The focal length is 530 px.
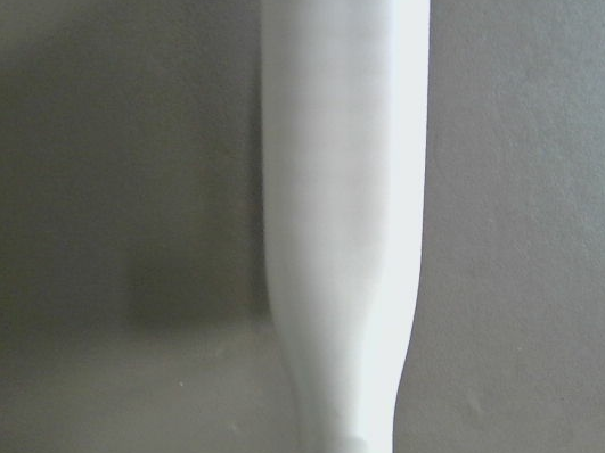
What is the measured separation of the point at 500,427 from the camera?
19.9cm

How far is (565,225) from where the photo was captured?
193mm

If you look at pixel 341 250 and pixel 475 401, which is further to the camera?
pixel 475 401

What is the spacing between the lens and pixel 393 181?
120mm

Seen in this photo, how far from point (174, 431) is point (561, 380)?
14.6 cm

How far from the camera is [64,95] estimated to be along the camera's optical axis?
0.191 metres

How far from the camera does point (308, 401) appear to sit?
0.398 ft

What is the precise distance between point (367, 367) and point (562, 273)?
4.37 inches

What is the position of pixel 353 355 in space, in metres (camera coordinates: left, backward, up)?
(-0.011, -0.118, -0.029)

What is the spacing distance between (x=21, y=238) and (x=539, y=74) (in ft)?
0.653

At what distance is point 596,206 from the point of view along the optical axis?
192 millimetres

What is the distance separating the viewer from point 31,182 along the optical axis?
194 mm

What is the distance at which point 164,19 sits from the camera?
7.42 inches

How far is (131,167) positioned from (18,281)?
6.1 cm

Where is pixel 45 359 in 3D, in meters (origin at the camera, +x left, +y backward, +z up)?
(0.098, -0.199, -0.051)

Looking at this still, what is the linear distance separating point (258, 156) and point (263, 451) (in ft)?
0.366

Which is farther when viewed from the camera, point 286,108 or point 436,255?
point 436,255

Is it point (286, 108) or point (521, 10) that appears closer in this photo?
point (286, 108)

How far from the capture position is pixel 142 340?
0.651 feet

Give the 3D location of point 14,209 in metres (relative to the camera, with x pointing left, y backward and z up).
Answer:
(0.108, -0.195, 0.006)

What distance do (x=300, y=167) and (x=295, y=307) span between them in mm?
32
